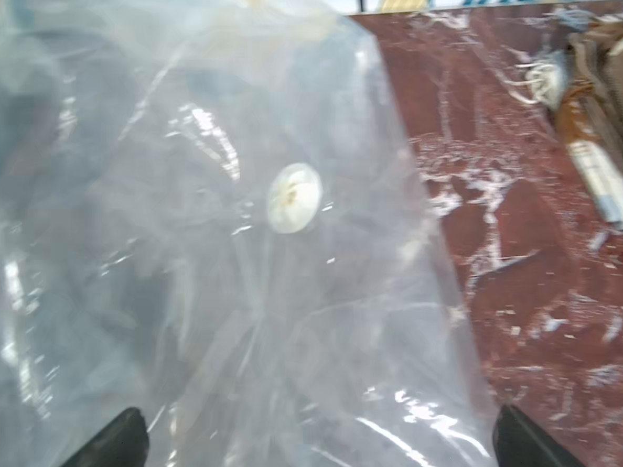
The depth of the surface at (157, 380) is twenty-six centimetres.
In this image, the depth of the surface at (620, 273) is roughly thirty-five centimetres.
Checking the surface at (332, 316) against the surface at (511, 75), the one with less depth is the surface at (332, 316).
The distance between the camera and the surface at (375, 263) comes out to thirty-two centimetres.
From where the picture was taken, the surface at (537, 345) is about thirty-one centimetres away.
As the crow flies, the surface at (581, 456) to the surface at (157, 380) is thirty-three centimetres.
